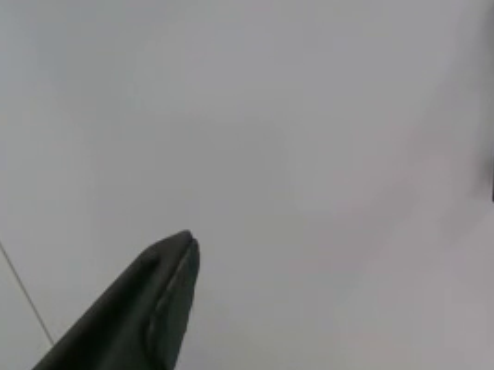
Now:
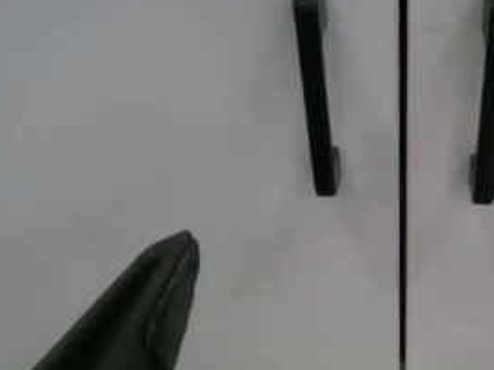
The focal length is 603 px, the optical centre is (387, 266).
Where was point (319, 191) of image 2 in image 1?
out of view
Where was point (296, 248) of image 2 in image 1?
[454, 254]
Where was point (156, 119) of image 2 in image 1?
[338, 113]
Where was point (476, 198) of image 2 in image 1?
out of view
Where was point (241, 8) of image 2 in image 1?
[447, 7]
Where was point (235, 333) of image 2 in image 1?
[375, 332]
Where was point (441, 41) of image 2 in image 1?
out of view
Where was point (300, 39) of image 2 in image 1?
out of view
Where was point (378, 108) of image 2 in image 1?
out of view
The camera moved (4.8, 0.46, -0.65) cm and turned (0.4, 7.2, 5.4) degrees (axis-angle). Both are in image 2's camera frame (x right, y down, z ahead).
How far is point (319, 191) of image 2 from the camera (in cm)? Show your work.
Match in image 1: out of view, so can't triangulate
Depth by eye ≈ 30.8 cm
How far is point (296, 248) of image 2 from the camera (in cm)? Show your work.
Match in image 1: (454, 254)
Lens distortion: small
Without the rotation = (454, 254) rotated by (-0.4, -7.2, -5.4) degrees = (377, 256)
Disparity in x = 377 - 296 = 81 px
Pixels from centre = 377 - 387 = -10 px
Depth = (focal length * move right - pixels from centre * move ahead) / disparity = (603 * 4.8 - (-10) * (-0.65)) / 81 = (2894.4 - 6.5) / 81 = 2887.9 / 81 = 35.7 cm
